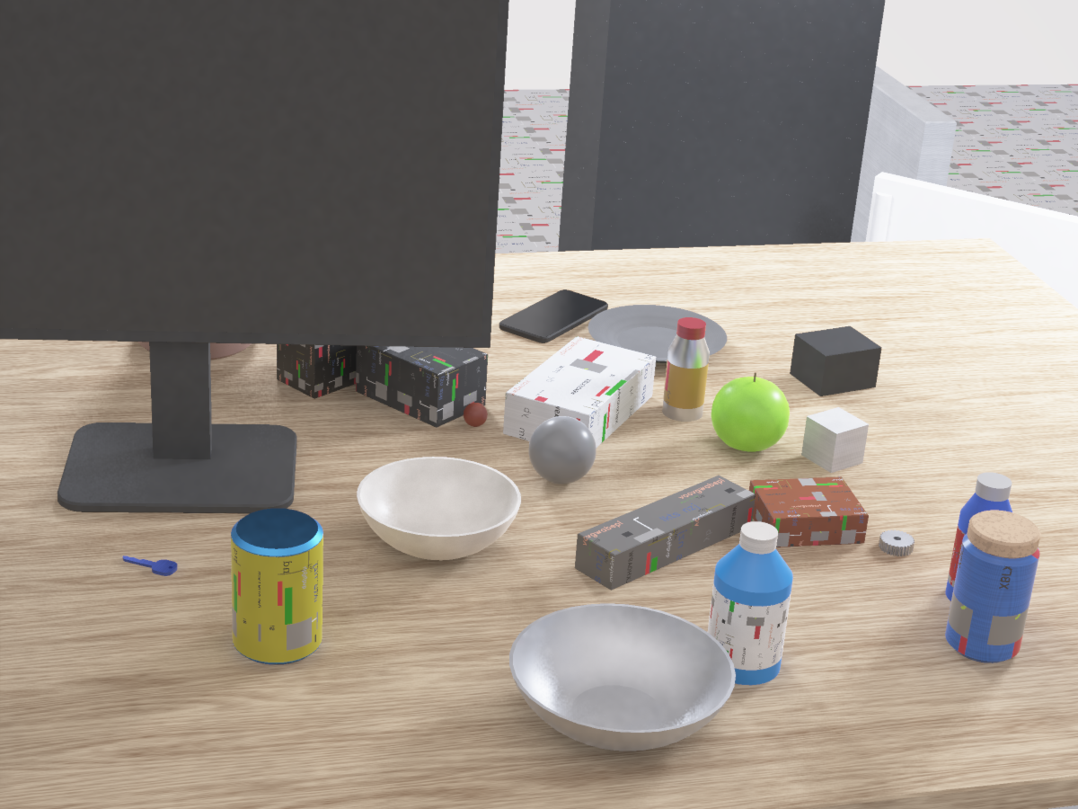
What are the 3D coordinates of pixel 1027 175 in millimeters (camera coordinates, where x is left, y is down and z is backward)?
(-1554, -728, -5852)

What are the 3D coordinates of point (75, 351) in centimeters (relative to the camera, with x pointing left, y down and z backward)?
(51.0, -5.9, -202.5)

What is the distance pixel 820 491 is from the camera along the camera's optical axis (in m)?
1.770

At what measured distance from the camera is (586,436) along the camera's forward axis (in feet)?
5.873

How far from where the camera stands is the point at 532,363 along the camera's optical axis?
2068 mm

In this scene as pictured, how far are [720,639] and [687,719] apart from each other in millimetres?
88

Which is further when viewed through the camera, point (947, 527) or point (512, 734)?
point (947, 527)

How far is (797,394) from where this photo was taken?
6.689ft

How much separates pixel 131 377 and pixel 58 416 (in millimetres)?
114

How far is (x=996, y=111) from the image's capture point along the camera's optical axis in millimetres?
6493

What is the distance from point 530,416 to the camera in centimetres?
188.2

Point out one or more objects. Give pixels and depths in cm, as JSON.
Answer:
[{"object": "plate", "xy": [649, 329], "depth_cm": 216.5}, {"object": "key", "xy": [156, 566], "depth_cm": 162.5}]

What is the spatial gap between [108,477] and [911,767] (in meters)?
0.798

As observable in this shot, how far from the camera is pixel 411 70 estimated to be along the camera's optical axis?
1.634 m

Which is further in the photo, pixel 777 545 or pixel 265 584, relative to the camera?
pixel 777 545

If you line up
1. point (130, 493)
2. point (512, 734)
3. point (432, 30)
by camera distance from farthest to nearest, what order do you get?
point (130, 493) > point (432, 30) > point (512, 734)

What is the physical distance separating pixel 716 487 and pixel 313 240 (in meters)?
0.445

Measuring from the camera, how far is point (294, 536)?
1.479m
